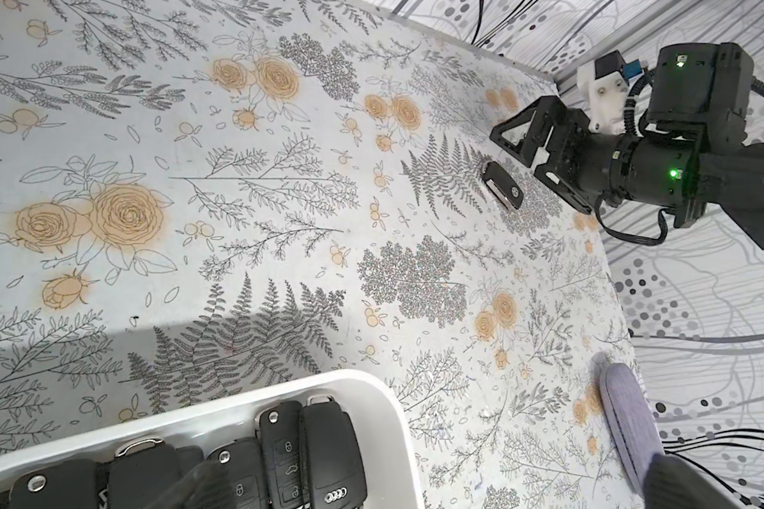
sideways and vertical correction to aim the gripper at the key located at (51, 505)? (in cm) No need to be exact.

left 18 cm, then down 11 cm

How far is the key located at (51, 505) beyond where the jaws currently end, along the gripper axis? (in cm) No need to be exact.

about 7 cm

How far must you still advance to be level with the chrome-ended fob located at (332, 467)? (in cm) No need to be exact.

about 13 cm

Estimate the left/right move needed to align the gripper with the chrome-ended fob located at (332, 467). (in cm) No need to be exact.

left 7 cm

